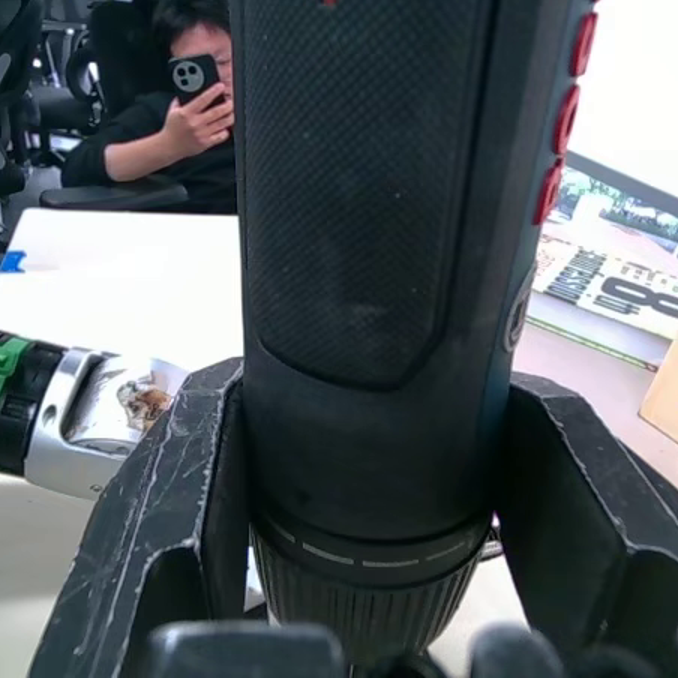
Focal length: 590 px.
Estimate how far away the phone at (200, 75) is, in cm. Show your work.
Physical span ≈ 6.8 cm
Endpoints: (173, 83), (216, 71)
Span in the image = √((216 - 173)² + (83 - 71)²) = 45 px
Depth = focal length × physical span / span in the image = 590 × 6.8 / 45 = 89.2 cm
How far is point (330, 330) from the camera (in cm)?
6.4
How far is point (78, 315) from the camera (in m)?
0.444
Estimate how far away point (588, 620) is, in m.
0.062
